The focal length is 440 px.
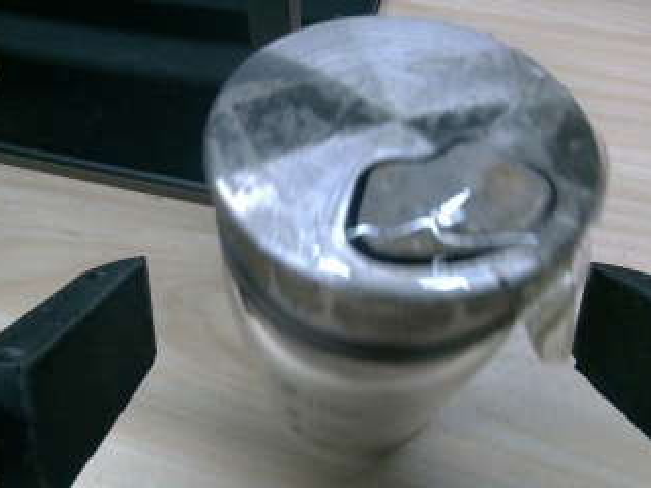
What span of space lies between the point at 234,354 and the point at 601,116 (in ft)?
0.684

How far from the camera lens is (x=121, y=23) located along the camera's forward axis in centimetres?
23.3

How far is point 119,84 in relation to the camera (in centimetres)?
20.7

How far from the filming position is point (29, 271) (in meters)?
0.168

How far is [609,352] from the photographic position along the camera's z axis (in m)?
0.078

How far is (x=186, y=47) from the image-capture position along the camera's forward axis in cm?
22.0

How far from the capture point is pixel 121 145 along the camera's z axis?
0.610 ft

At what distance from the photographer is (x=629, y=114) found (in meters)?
0.220

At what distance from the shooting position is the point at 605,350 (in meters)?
0.079

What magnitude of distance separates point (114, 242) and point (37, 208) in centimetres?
4.1

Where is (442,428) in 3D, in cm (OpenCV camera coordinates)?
(3.7, 5.8, 14.0)

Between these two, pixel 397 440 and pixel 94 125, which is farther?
pixel 94 125

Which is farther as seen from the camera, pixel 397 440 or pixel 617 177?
pixel 617 177

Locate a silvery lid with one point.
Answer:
(405,169)

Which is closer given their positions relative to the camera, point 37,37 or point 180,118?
point 180,118

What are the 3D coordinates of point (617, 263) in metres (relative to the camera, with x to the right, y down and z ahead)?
(0.114, 0.008, 0.173)

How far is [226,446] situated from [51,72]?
0.641 feet

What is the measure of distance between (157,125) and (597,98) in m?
0.218
